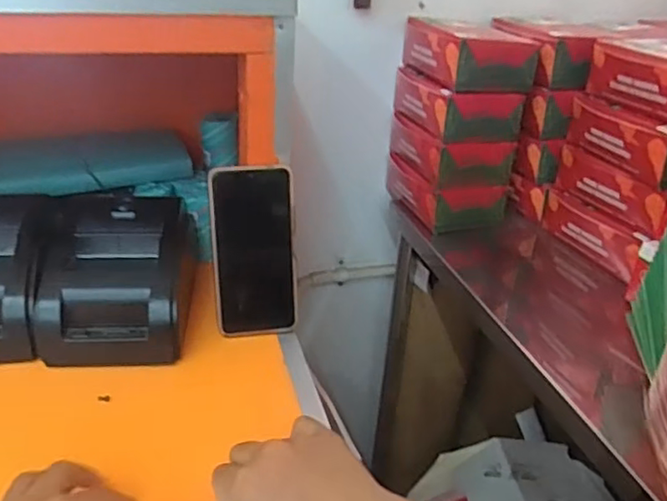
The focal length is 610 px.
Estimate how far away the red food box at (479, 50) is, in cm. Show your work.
Endpoints: (403, 48), (537, 65)
Real size: about 18.2 cm
Size in the image = sqrt((537 - 403)^2 + (65 - 48)^2) = 135 px
Distance = focal length * real size / size in the image = 610 * 18.2 / 135 = 82.2 cm
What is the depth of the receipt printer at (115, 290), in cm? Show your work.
Endpoints: (115, 193), (115, 366)
Real size: about 17.3 cm
Size in the image = 366 - 193 = 173 px
Distance = focal length * real size / size in the image = 610 * 17.3 / 173 = 61.0 cm
